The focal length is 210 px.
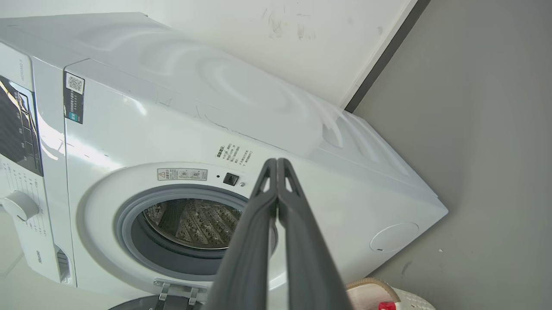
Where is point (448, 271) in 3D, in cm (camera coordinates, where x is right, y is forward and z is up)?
(36.6, 43.4, -25.3)

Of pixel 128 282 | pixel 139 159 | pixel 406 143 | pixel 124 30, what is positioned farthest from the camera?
pixel 406 143

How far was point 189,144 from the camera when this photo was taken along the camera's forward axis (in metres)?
0.310

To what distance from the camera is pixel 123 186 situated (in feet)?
1.202

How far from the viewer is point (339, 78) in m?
0.888

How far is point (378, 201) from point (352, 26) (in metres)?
0.675

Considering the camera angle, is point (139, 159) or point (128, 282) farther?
point (128, 282)

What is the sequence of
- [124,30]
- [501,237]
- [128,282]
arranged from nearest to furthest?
[501,237]
[124,30]
[128,282]

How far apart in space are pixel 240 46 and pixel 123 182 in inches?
25.87

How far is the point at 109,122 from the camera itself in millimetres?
284

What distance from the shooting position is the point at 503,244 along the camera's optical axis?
0.368m

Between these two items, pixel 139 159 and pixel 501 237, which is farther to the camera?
pixel 501 237

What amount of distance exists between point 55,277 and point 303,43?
1031 mm

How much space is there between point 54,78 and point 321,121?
0.503 meters

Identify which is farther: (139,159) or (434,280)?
(434,280)

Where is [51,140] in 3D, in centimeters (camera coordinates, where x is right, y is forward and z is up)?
(-32.5, 29.5, 1.8)

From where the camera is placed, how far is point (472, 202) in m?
0.437

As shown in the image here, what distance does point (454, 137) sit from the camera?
1.701 feet

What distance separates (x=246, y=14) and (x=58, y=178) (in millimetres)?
726

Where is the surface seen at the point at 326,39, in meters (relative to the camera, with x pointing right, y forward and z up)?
(0.194, 0.801, 0.432)

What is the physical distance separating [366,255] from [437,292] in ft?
0.506

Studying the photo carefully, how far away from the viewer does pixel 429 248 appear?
0.485m

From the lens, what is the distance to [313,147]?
39.7cm
